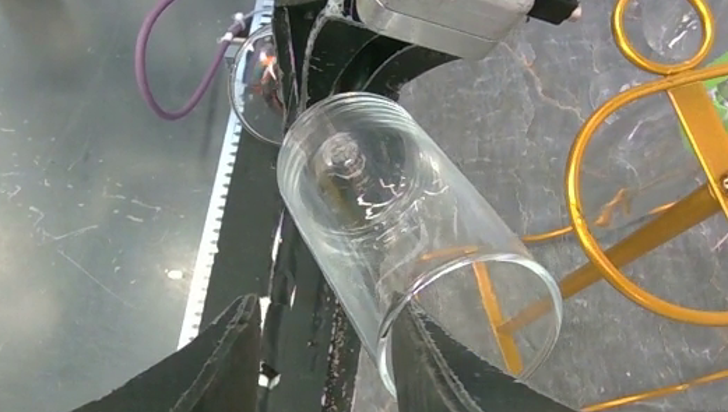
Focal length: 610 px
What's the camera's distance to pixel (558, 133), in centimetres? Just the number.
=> 58.3
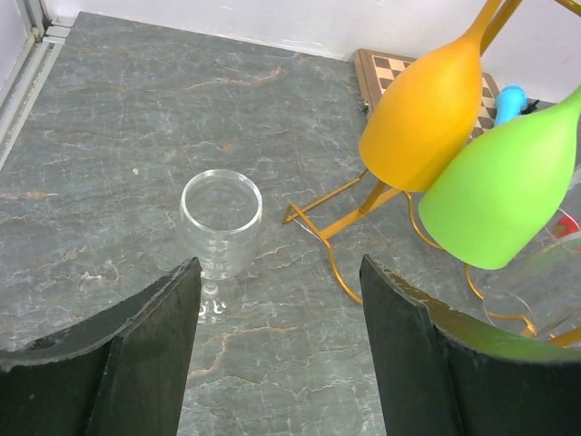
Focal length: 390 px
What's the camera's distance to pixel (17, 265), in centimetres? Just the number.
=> 40.1
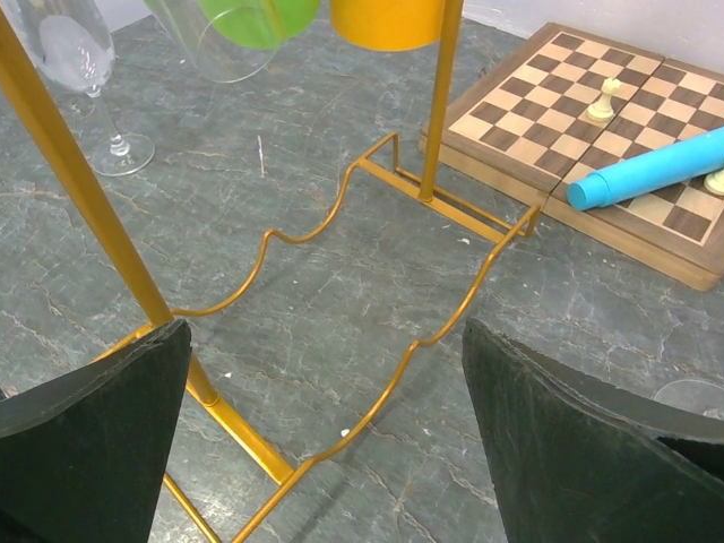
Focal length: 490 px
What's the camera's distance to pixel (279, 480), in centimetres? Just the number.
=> 30.9
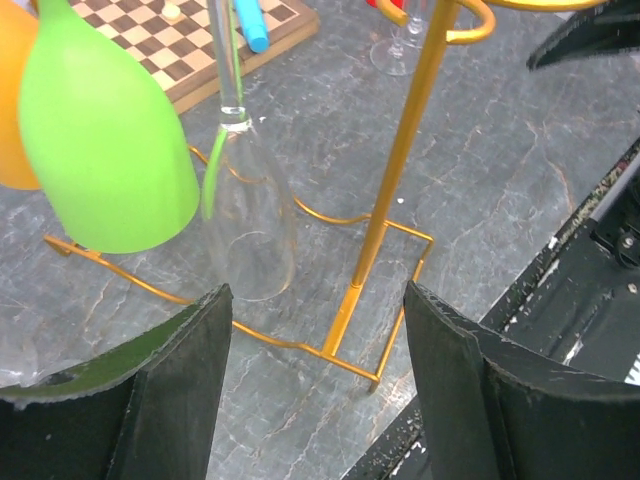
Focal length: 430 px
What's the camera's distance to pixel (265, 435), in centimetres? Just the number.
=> 37.4
